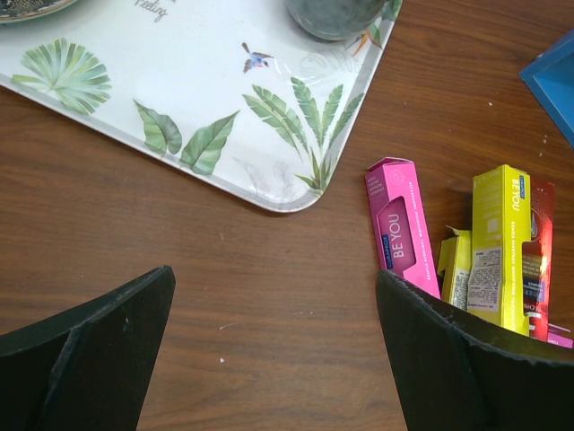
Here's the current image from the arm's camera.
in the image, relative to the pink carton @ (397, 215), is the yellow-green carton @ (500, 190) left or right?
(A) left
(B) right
(B)
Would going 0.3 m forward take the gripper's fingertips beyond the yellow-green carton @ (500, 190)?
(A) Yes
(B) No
(A)
